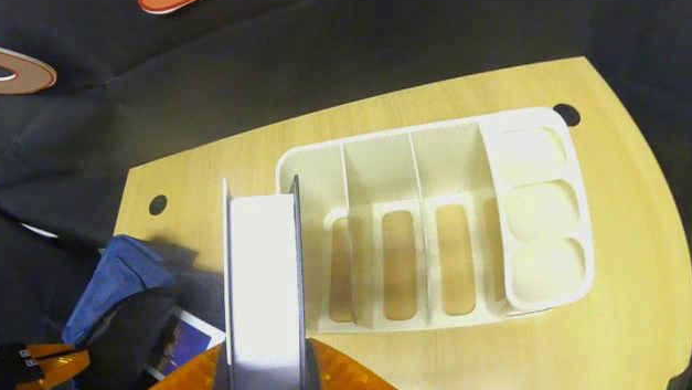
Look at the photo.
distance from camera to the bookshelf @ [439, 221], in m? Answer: Approximately 0.519m.
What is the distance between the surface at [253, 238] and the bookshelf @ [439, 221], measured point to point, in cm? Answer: Approximately 42.8cm.
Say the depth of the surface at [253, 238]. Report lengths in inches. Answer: Approximately 5.1in.
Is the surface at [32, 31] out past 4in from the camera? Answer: Yep.
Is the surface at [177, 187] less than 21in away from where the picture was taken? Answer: Nope.
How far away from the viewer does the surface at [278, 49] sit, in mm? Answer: Approximately 459mm.
